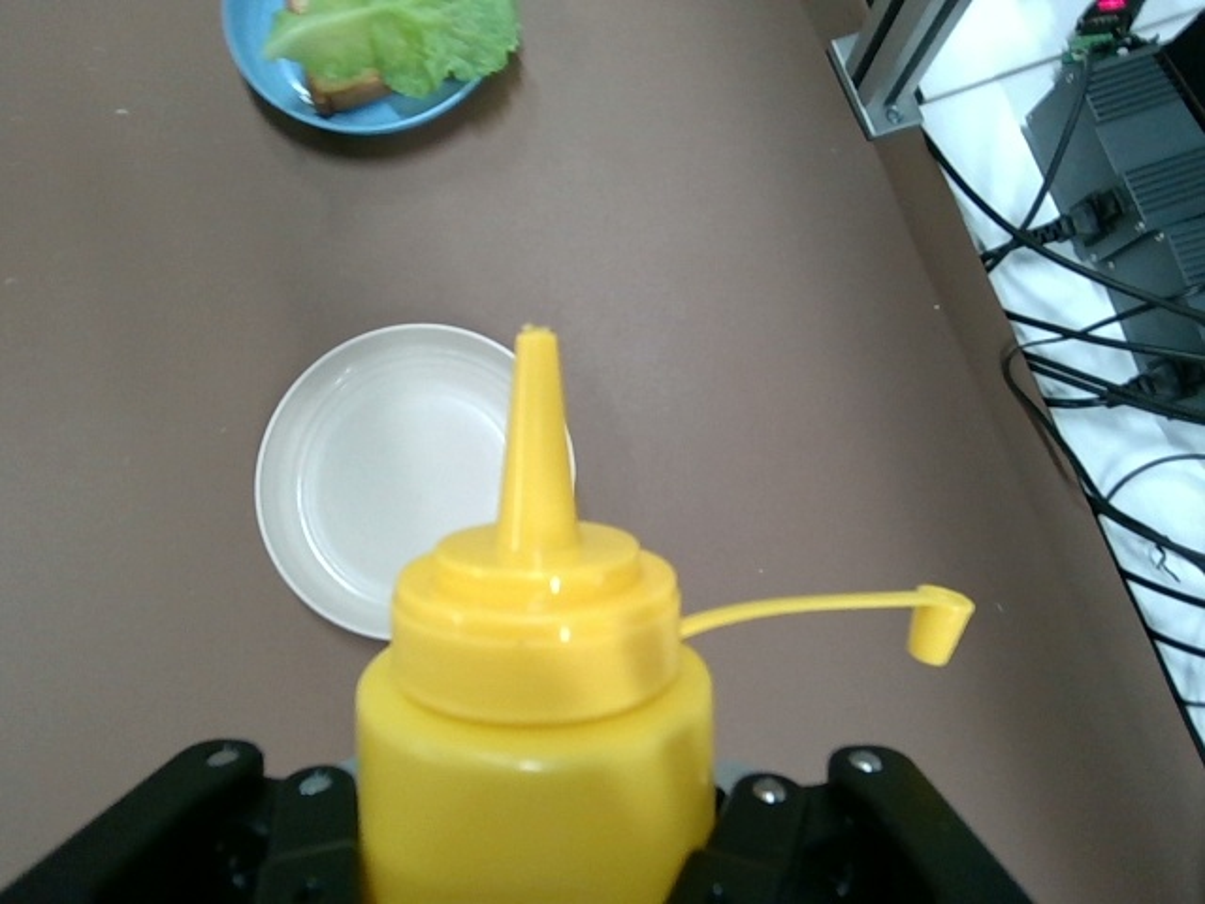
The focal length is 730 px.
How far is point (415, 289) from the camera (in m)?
0.496
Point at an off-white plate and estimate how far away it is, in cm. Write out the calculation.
Location: (383, 451)
Edge pixels: (283, 574), (494, 341)
Size in pixels = √((494 - 283)² + (574 - 341)²) = 314 px
True size ≈ 19.4 cm
Distance = focal length · true size / size in pixels = 730 · 19.4 / 314 = 45.1 cm
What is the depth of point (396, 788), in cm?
8.7
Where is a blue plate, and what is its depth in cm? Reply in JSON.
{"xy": [277, 80], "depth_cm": 49.7}
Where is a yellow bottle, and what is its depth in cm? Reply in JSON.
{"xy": [533, 707], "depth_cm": 8.7}
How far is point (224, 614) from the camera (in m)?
0.461
